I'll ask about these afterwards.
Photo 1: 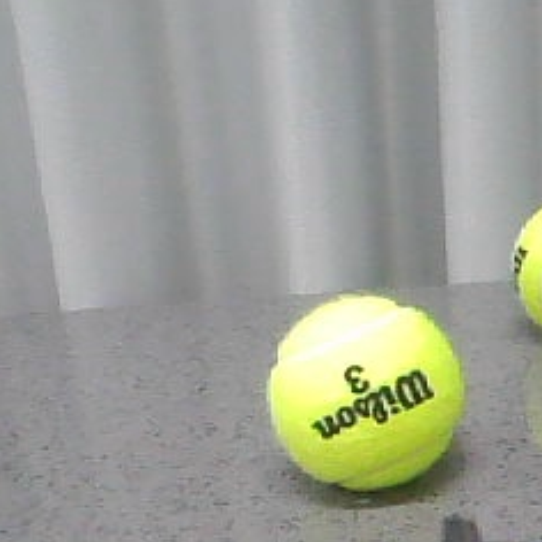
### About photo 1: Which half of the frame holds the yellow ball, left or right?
right

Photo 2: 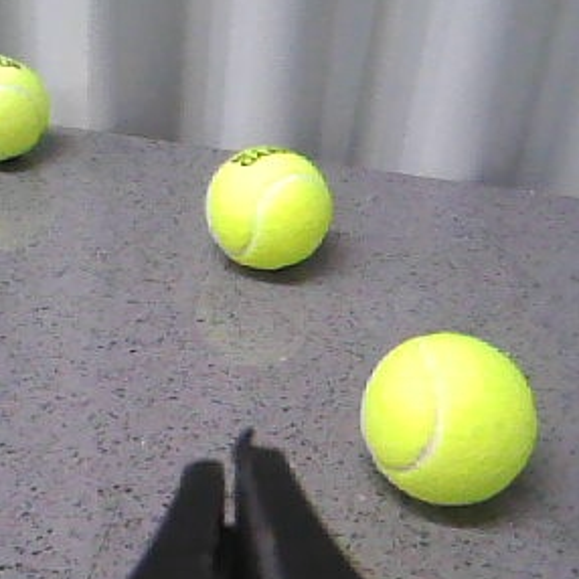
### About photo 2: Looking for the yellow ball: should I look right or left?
right

